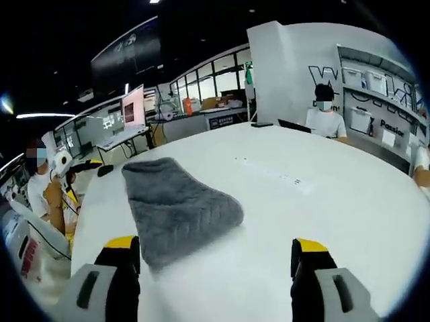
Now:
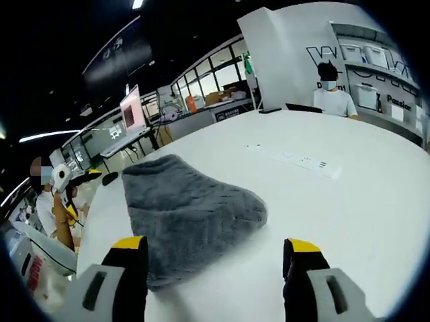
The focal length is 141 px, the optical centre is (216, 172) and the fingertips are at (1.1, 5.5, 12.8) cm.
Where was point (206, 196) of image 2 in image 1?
[198, 197]
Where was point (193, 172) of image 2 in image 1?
[188, 176]
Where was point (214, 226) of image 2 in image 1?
[204, 220]
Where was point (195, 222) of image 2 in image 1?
[189, 215]
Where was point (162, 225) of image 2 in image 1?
[163, 216]
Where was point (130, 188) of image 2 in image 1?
[132, 183]
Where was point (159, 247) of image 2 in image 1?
[162, 232]
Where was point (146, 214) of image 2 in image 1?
[148, 207]
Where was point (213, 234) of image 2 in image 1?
[204, 225]
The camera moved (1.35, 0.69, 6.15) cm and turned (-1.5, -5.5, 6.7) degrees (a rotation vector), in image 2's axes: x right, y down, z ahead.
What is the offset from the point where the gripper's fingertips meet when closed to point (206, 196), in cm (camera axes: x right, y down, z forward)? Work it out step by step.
In image 1: (198, 197)
Lens distortion: small
Corrected for the turn = (198, 197) rotated by (1.5, 5.5, -6.7) degrees = (214, 194)
Shift in x = 214 - 206 = 8 px, too small to triangulate
Depth ≈ 20.2 cm
Right of the camera ≈ -1.4 cm
Down from the camera ≈ 3.6 cm
Offset = (right, down, depth) - fingertips = (-1.4, 3.6, 20.2) - (1.1, 5.5, 12.8) = (-2.5, -1.9, 7.4) cm
Between the fingers? no
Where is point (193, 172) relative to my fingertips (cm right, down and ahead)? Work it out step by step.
In image 1: (188, 176)
Lens distortion: small
Corrected for the turn = (188, 176) rotated by (1.5, 5.5, -6.7) degrees = (202, 175)
Shift in x = 202 - 193 = 9 px, too small to triangulate
Depth ≈ 29.5 cm
Right of the camera ≈ -4.7 cm
Down from the camera ≈ 0.1 cm
Offset = (right, down, depth) - fingertips = (-4.7, 0.1, 29.5) - (1.1, 5.5, 12.8) = (-5.8, -5.4, 16.7) cm
Between the fingers? no
